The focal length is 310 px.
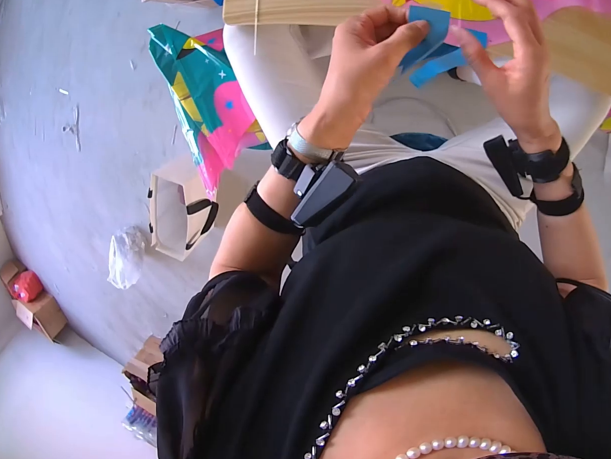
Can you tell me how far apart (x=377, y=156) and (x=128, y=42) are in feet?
4.450

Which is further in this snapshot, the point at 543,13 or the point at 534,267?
the point at 543,13

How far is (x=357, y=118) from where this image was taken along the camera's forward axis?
0.881 feet

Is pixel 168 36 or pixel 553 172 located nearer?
pixel 553 172

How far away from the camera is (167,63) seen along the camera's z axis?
713 millimetres

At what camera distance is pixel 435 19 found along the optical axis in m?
0.219

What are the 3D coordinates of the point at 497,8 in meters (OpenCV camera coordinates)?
(0.153, -0.182, 0.166)

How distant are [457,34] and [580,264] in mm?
299

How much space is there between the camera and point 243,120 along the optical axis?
2.404ft

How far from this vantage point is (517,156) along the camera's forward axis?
262 mm

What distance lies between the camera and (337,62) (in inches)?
9.29

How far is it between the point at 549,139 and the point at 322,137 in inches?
8.94

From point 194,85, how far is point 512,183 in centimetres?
76.8

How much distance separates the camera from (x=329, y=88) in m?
0.246

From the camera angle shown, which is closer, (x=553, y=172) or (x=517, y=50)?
(x=517, y=50)

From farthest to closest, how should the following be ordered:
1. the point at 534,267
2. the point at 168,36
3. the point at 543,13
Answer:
the point at 168,36
the point at 543,13
the point at 534,267

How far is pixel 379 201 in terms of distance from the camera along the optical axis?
362mm

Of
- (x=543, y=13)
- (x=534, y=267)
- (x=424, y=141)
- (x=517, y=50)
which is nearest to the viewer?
(x=517, y=50)

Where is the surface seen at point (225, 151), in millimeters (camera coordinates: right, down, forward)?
(-223, -209, 802)

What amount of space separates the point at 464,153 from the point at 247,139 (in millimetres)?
531

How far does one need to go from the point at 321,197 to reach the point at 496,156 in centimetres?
20.3

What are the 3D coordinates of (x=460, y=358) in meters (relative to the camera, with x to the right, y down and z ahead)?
(0.092, 0.082, 0.160)

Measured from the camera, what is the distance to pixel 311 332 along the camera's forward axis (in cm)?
20.3
